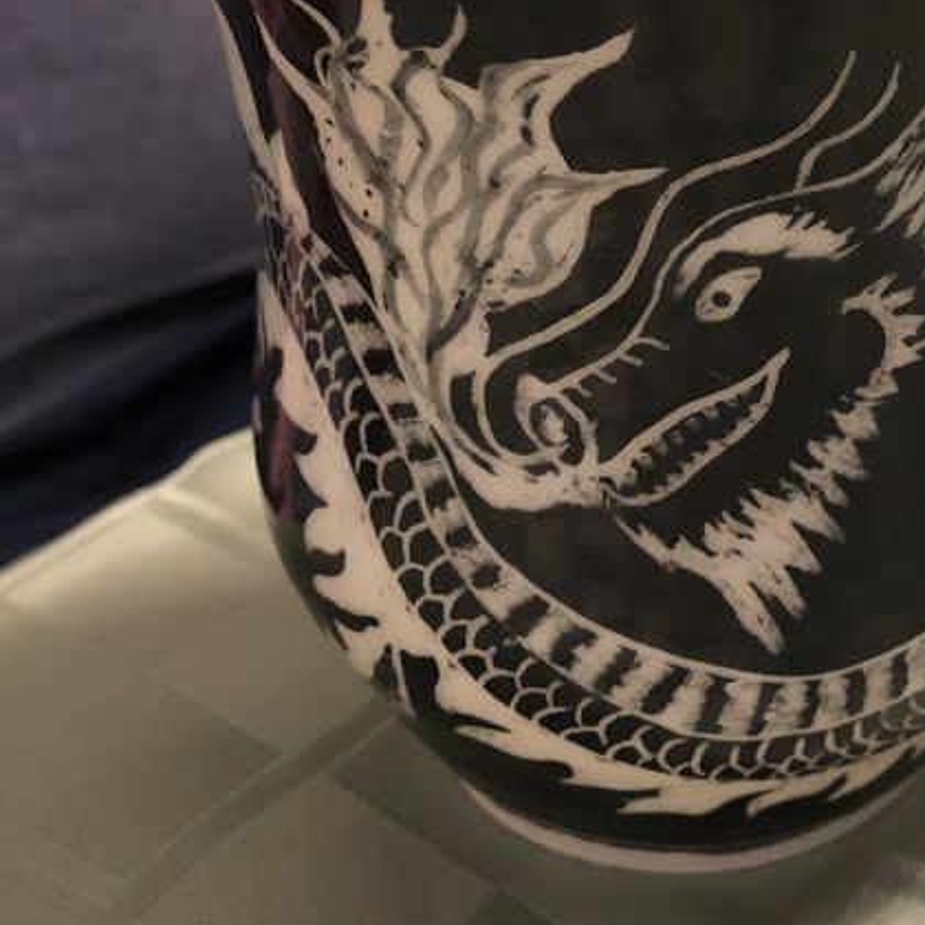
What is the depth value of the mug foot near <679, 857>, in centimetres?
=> 21.8 centimetres
